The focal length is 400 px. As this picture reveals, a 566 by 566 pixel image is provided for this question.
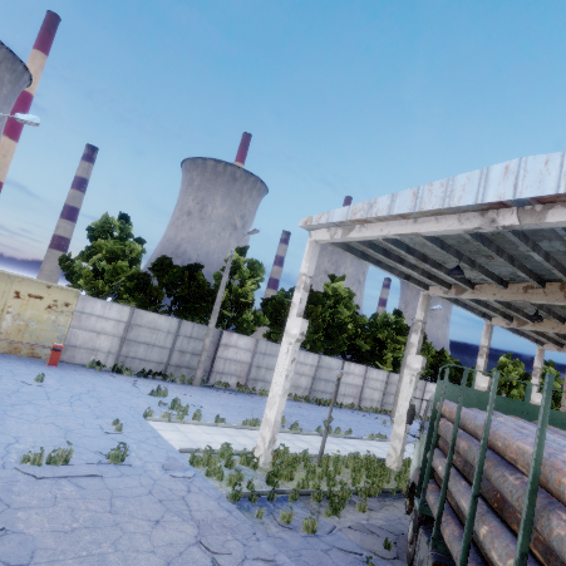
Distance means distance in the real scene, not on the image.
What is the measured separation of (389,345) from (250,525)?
3323 centimetres

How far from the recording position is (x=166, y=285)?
2715 cm

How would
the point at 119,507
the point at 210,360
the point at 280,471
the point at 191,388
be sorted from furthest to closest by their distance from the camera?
1. the point at 210,360
2. the point at 191,388
3. the point at 280,471
4. the point at 119,507

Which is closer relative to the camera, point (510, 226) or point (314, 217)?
point (510, 226)

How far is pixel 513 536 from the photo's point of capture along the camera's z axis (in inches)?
151

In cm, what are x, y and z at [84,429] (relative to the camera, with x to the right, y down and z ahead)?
(-590, 438, 1184)

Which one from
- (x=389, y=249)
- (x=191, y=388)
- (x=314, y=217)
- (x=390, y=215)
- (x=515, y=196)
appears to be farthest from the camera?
(x=191, y=388)

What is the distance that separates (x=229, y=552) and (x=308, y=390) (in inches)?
970

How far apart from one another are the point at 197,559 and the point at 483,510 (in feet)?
16.3

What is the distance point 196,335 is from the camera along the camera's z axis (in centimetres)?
2558

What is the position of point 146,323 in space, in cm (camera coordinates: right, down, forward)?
(-810, 240, 2364)

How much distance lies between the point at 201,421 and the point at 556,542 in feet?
50.0

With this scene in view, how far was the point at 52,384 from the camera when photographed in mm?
16096

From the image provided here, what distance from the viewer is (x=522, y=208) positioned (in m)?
8.64

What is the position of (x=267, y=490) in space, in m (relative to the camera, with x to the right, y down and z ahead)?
(-0.40, 5.44, 10.50)

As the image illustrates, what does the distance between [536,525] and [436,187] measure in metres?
8.35

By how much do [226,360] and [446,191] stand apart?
20.4 m

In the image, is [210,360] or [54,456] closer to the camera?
[54,456]

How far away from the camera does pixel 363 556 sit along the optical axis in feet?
28.1

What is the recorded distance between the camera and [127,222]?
36457 mm

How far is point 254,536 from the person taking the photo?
26.8 feet

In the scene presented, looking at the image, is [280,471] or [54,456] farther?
[280,471]

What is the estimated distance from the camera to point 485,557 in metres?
4.56
